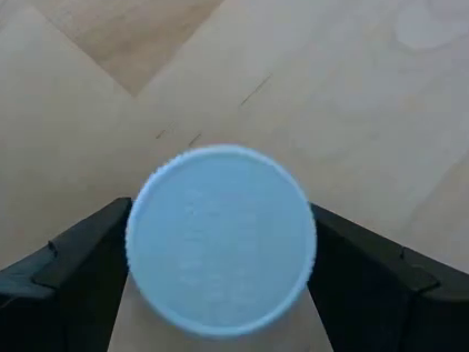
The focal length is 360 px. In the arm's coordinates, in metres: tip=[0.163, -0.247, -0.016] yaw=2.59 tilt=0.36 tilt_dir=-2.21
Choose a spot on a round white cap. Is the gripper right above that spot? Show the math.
Round white cap: pixel (220, 243)
Where the gripper would land: (220, 217)
Gap right in the image ≈ -0.004 m
Gap up in the image ≈ 0.001 m
Image right, in the arm's axes = (cos(yaw), sin(yaw)) = (cos(2.59), sin(2.59)) = (-0.852, 0.524)
Image up, in the arm's axes = (-sin(yaw), cos(yaw)) = (-0.524, -0.852)
Move = gap right × image right + gap up × image up = -0.004 × (-0.852, 0.524) + 0.001 × (-0.524, -0.852) = (0.003, -0.003) m
Goal = tip + move = (0.163, -0.247) + (0.003, -0.003) = (0.166, -0.250) m
Distance to move = √(0.003² + (-0.003)²) = 0.004 m
Lined up (within 0.02 m)? 0.004 < 0.02, so yes
